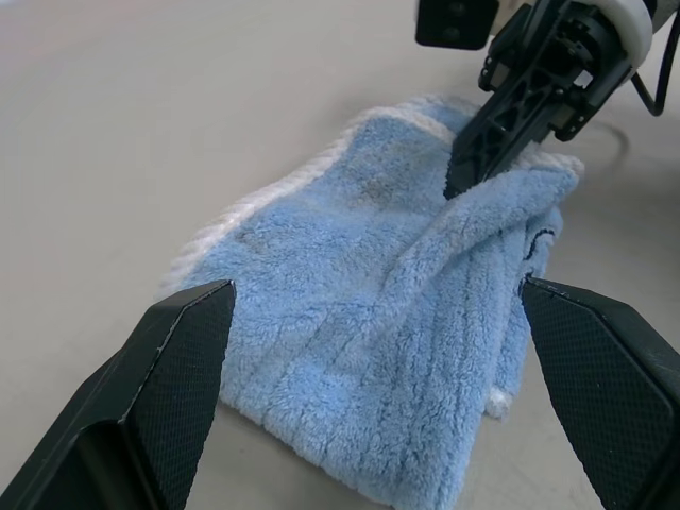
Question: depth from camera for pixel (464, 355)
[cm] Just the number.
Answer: 13.8

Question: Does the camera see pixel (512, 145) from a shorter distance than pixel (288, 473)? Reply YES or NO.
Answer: NO

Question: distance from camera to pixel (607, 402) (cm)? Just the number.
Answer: 6.9

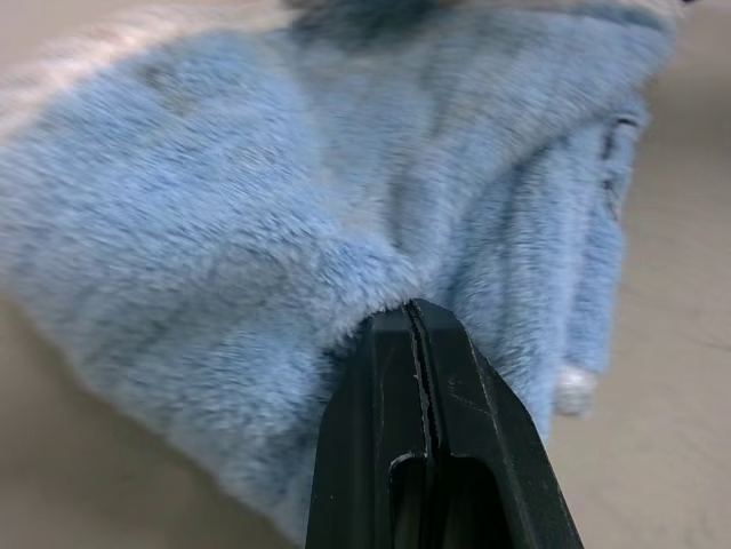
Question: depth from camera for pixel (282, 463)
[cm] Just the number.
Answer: 7.8

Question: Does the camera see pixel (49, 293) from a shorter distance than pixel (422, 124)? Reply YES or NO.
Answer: YES

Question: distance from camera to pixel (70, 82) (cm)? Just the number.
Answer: 9.5

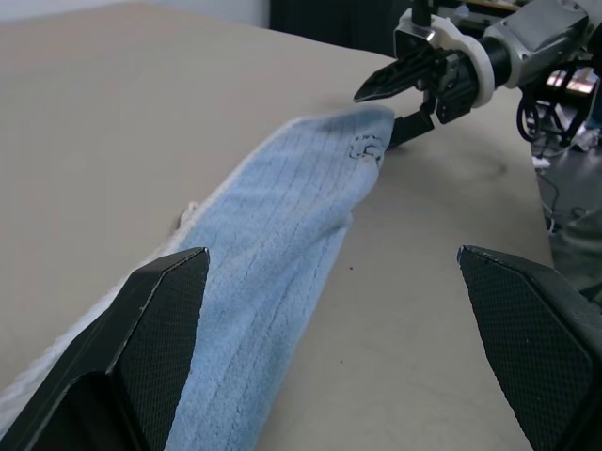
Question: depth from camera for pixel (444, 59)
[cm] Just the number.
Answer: 27.5

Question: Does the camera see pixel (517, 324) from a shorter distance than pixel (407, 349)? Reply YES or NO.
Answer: YES

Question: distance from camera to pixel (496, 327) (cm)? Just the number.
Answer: 8.4

